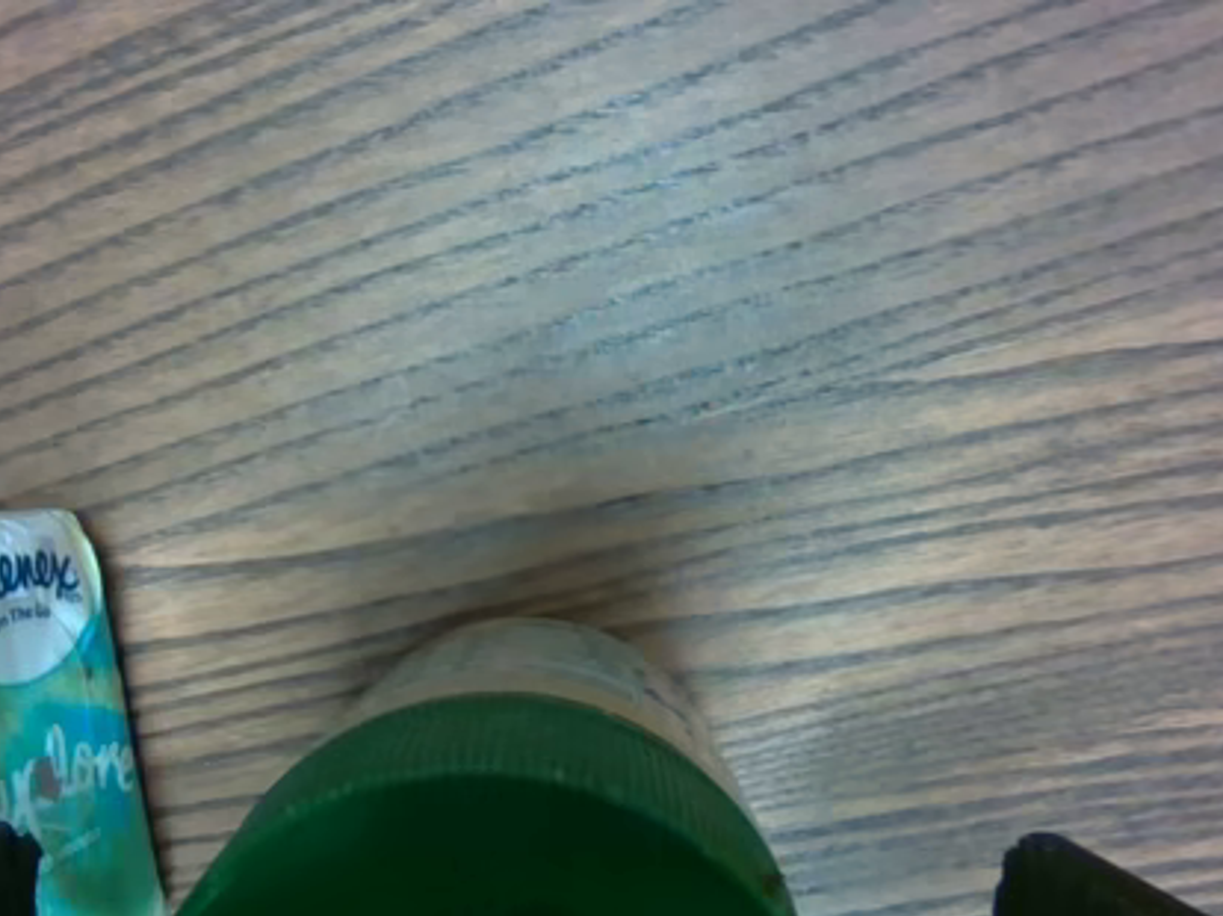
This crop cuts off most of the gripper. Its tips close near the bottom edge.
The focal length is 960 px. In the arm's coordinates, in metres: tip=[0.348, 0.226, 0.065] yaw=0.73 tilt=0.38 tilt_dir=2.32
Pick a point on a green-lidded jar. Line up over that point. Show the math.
Green-lidded jar: pixel (485, 896)
Spot straight below the gripper: (539, 879)
Error right in the picture ≈ -0.004 m
Error up in the picture ≈ 0.005 m
Picture right, in the arm's axes = (cos(yaw), sin(yaw)) = (cos(0.73), sin(0.73)) = (0.745, 0.667)
Picture up, in the arm's axes = (-sin(yaw), cos(yaw)) = (-0.667, 0.745)
Move = error right * picture right + error up * picture up = -0.004 * (0.745, 0.667) + 0.005 * (-0.667, 0.745) = (-0.006, 0.001) m
Target = tip + move = (0.348, 0.226) + (-0.006, 0.001) = (0.342, 0.227) m
Length of the move = sqrt((-0.006)^2 + 0.001^2) = 0.006 m
Lined up before moving (within 0.02 m)? 0.006 < 0.02, so yes
